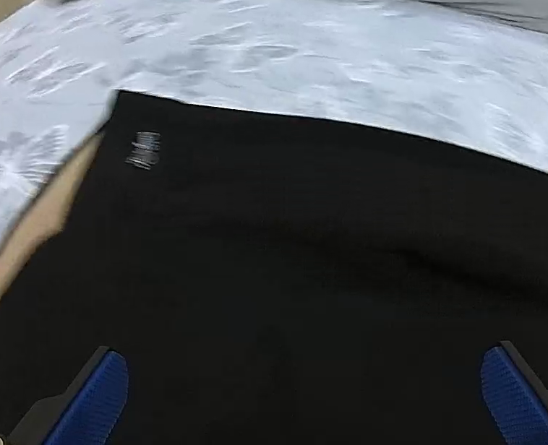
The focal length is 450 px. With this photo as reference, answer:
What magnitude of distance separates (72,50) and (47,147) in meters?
0.244

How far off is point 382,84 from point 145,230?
34.5 cm

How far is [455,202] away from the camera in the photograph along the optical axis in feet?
1.132

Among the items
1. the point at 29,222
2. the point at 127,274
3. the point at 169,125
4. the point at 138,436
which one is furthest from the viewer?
the point at 169,125

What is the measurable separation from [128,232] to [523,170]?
1.183 ft

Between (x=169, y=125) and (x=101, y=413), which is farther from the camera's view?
(x=169, y=125)

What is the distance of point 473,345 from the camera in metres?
0.266

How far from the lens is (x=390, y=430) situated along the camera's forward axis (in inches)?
8.93

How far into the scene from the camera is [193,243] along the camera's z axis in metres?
0.317

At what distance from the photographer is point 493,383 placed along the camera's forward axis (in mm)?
101

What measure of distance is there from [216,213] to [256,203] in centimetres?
3.1

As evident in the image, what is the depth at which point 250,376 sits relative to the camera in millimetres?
249

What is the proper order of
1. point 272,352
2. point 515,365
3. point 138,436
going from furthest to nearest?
point 272,352, point 138,436, point 515,365

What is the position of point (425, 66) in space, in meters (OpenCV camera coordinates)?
(0.208, -0.219, 0.573)

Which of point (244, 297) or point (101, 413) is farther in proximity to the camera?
point (244, 297)

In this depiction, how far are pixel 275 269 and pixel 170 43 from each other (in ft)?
1.361

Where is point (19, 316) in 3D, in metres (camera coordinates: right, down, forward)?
(-0.172, 0.062, 0.262)

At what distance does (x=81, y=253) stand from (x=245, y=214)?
12.6 centimetres

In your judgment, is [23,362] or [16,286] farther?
[16,286]

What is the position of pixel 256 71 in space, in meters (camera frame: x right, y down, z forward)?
(-0.023, -0.181, 0.521)

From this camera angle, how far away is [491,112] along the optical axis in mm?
498

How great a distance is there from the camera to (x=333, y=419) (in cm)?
23.2

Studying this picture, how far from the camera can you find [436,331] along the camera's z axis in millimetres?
273
